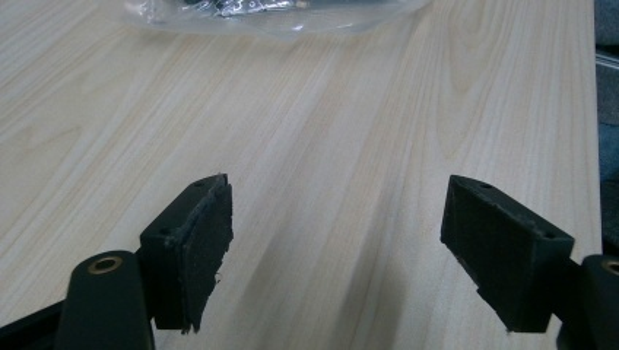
Q: How much distance separates the camera from the spot at pixel 521,136? (in centimeters)
A: 15.6 cm.
Q: What's the length of the vector from the spot at pixel 406,298 to the spot at pixel 523,120? (in centimeters)
A: 11.3 cm.
Q: Compute the depth of the spot at pixel 454,82 in camera coordinates. (in centimeters)
A: 17.2 cm.
Q: Find the depth of the spot at pixel 406,298. (in centimeters)
A: 12.0 cm.
Q: How far apart are the spot at pixel 316,96 and the spot at pixel 91,178 in real space, point to point? (in centimeters)
A: 11.2 cm.
Q: Which is nearer to us in this shot, the spot at pixel 316,96 or the spot at pixel 209,229?
A: The spot at pixel 209,229.
Q: Estimate depth: the spot at pixel 91,178. (in centimeters)
A: 14.0 cm.
